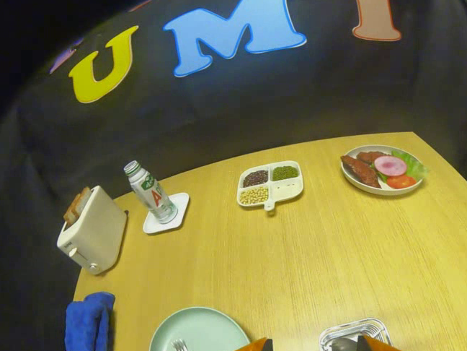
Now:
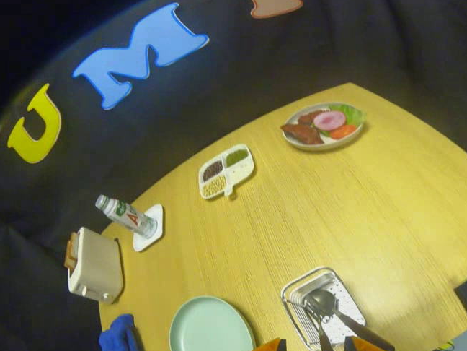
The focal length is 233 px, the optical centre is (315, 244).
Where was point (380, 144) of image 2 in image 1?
[434, 204]
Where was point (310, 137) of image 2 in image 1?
[368, 177]
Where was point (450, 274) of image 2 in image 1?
out of view
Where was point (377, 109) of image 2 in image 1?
[436, 168]
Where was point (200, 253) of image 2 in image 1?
[217, 261]
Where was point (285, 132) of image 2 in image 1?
[344, 164]
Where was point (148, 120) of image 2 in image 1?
[212, 103]
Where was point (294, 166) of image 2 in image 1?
[344, 202]
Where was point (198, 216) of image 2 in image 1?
[227, 220]
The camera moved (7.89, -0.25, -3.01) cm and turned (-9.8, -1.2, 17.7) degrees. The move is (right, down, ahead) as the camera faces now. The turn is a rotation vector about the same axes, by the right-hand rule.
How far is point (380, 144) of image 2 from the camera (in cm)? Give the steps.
Same point in image 1: (434, 204)
Lens distortion: too large to triangulate
Estimated depth ≈ 48.1 cm
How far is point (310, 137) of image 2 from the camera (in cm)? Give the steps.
Same point in image 1: (368, 177)
Lens distortion: too large to triangulate
Estimated depth ≈ 51.4 cm
